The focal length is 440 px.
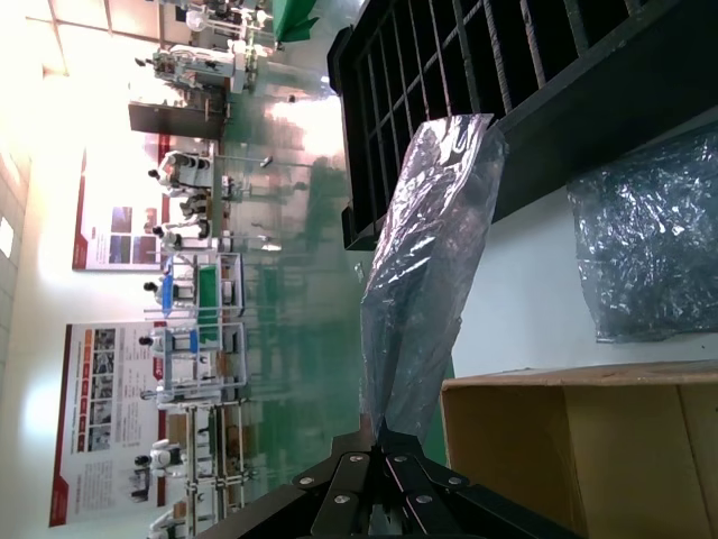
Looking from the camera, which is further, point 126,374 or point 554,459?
point 126,374

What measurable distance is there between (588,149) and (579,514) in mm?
360

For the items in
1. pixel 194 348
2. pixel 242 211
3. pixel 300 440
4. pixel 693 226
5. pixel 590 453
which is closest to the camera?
pixel 693 226

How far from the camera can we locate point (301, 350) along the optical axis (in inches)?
164.98

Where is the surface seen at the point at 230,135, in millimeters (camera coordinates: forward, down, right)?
(7636, -2296, -2182)

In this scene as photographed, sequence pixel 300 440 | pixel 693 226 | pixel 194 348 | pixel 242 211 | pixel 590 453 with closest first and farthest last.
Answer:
1. pixel 693 226
2. pixel 590 453
3. pixel 300 440
4. pixel 194 348
5. pixel 242 211

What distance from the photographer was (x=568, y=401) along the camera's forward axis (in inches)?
18.18

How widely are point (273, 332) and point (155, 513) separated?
349.8cm

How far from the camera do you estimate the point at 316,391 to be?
148.49 inches

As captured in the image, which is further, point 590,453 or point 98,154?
point 98,154

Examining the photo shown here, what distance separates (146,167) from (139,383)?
11.217 ft

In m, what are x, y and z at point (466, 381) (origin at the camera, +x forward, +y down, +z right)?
(0.380, 0.098, 0.095)

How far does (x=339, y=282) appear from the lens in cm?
340.8

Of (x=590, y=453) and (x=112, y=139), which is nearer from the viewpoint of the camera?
(x=590, y=453)

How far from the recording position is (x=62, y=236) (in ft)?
21.516

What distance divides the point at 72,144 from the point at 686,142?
8.206 metres

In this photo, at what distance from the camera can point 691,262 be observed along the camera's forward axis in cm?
34.8

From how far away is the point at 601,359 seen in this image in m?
0.430

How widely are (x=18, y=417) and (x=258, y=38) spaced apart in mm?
5948

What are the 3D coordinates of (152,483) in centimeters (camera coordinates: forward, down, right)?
(626.8, 310.3, -293.4)

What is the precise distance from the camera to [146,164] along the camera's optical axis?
23.509 ft

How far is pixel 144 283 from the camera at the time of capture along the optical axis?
6719mm

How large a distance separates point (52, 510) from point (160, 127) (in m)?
5.732
